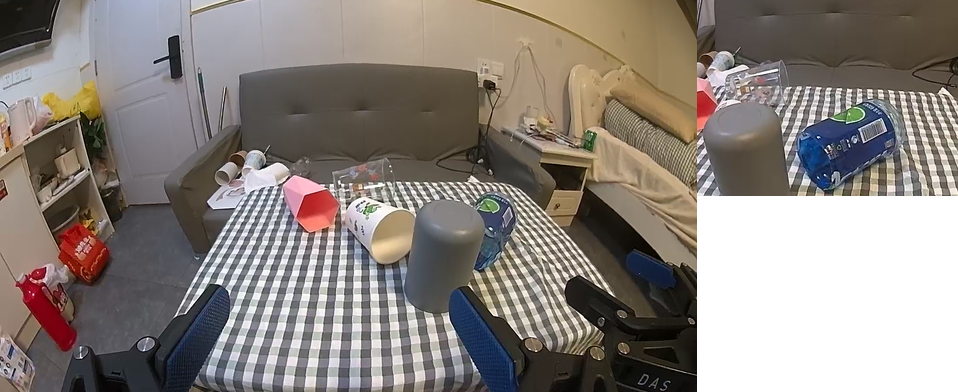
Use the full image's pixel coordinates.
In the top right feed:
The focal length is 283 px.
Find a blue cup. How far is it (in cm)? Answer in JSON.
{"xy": [850, 138], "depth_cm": 27.7}
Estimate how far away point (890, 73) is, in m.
1.116
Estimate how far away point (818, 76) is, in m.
1.116
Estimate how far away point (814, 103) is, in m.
0.463
